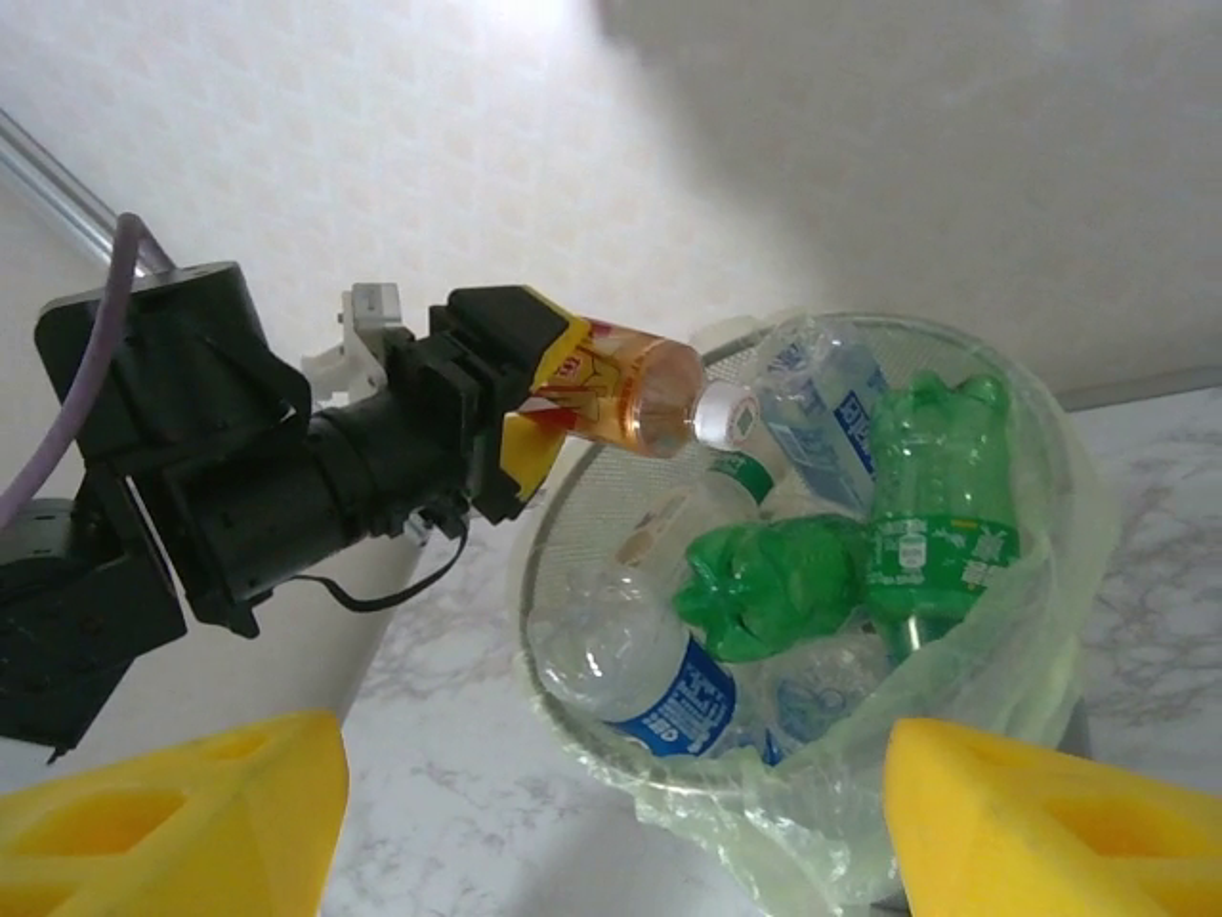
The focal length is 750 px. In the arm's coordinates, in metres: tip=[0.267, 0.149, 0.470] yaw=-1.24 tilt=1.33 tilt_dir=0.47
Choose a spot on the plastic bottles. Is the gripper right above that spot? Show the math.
Plastic bottles: pixel (928, 507)
Going straight down, the gripper lands: below the image
Offset right in the image ≈ 0.047 m
Offset up in the image ≈ 0.180 m
Image right, in the arm's axes = (cos(yaw), sin(yaw)) = (cos(-1.24), sin(-1.24)) = (0.325, -0.946)
Image up, in the arm's axes = (-sin(yaw), cos(yaw)) = (0.946, 0.325)
Move = offset right × image right + offset up × image up = 0.047 × (0.325, -0.946) + 0.180 × (0.946, 0.325) = (0.186, 0.014) m
Target = tip + move = (0.267, 0.149) + (0.186, 0.014) = (0.453, 0.163) m
Length of the move = √(0.186² + 0.014²) = 0.187 m
Lined up (within 0.02 m)? 0.187 ≥ 0.02, so no
